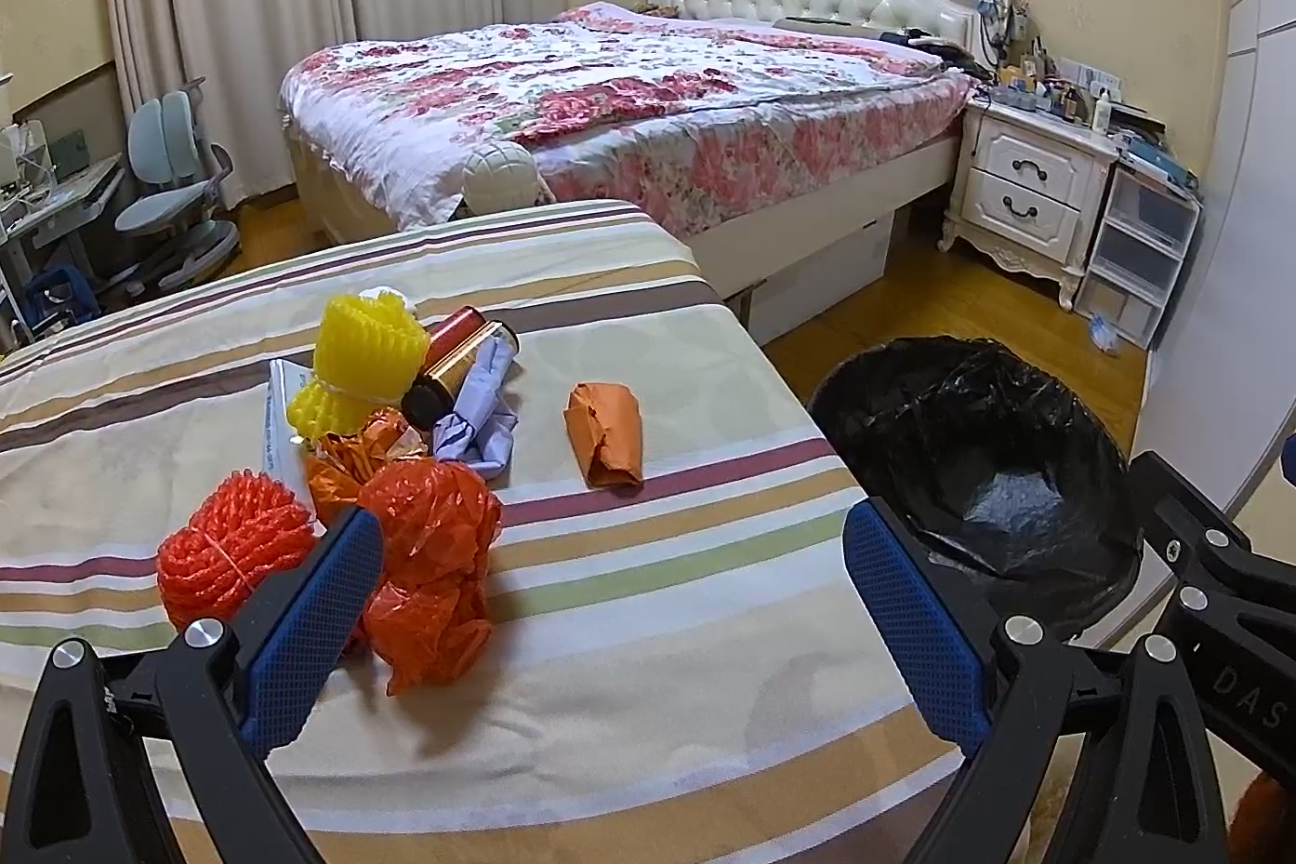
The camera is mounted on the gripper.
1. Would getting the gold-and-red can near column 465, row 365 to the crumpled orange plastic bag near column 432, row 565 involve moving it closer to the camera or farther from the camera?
closer
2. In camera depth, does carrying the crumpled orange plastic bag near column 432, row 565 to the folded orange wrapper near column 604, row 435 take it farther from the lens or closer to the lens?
farther
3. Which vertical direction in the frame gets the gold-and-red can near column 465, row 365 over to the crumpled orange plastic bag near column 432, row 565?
down
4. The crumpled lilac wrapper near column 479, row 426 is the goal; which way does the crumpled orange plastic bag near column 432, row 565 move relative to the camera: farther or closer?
farther
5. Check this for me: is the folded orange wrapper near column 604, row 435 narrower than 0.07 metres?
Yes.
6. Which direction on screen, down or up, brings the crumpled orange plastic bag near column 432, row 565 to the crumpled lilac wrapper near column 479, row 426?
up
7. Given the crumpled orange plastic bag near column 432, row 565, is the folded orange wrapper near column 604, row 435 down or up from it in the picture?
up
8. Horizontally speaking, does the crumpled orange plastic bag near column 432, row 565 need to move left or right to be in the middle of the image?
right
